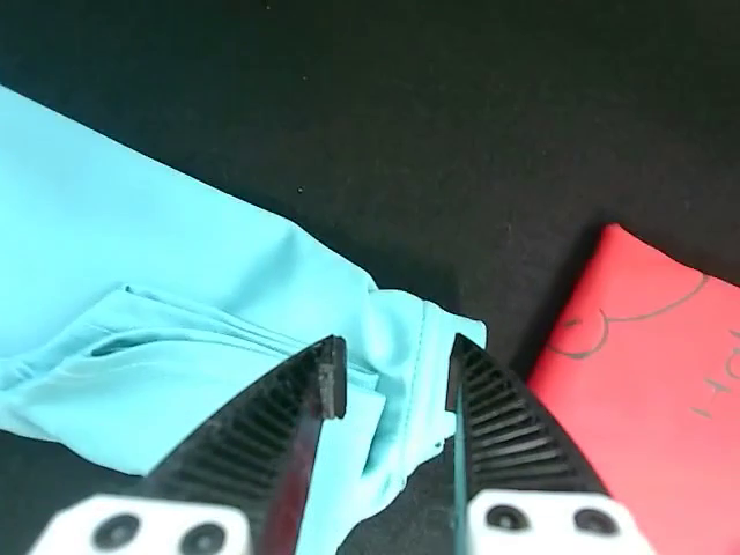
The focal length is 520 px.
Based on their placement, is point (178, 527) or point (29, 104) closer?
point (178, 527)

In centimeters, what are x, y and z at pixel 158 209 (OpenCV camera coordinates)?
(-7.8, -2.3, 19.9)

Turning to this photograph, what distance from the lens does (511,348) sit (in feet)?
0.760

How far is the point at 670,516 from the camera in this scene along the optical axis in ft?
0.725

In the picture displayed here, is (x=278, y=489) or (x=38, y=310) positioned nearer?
(x=278, y=489)

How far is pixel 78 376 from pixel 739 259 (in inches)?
10.83

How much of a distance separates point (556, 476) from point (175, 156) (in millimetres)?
180

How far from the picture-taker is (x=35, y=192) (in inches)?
7.68

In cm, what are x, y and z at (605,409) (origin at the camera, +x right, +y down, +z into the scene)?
(9.8, 5.7, 21.5)

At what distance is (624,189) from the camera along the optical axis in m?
0.227

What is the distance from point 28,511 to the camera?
0.223 m

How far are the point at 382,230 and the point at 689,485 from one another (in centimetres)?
16.7

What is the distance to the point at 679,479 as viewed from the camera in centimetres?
21.9

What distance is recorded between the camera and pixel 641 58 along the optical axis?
0.725 feet

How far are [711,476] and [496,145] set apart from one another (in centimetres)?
16.6

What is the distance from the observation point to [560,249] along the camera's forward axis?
0.228 metres

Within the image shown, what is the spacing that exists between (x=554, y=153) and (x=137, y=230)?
171 millimetres

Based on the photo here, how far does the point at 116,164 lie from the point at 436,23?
0.137m

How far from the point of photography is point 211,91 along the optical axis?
0.208 metres

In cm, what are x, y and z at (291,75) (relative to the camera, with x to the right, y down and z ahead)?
(-2.9, -7.8, 21.0)

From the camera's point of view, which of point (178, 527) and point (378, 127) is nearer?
point (178, 527)
